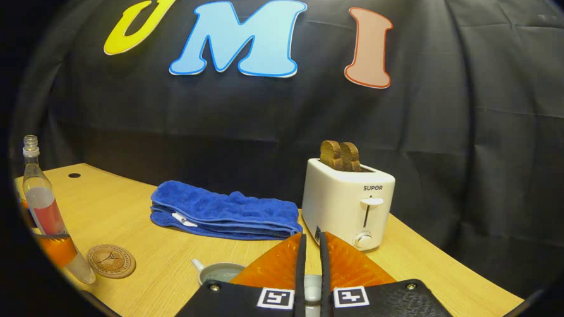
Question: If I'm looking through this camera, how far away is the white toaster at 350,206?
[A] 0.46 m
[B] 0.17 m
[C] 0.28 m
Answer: [C]

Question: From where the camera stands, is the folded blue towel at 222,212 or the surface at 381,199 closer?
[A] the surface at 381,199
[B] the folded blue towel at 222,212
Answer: [A]

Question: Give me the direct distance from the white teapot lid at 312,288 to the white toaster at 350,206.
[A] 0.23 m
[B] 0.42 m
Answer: [A]

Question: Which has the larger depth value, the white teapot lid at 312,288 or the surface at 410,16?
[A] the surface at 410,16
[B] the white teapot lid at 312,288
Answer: [A]

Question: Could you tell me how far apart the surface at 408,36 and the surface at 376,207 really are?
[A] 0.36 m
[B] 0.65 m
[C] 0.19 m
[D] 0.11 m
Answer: [B]

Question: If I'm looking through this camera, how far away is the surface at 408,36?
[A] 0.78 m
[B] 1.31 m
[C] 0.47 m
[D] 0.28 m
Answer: [C]

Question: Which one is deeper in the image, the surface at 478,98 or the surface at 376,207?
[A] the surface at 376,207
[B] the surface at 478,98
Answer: [B]

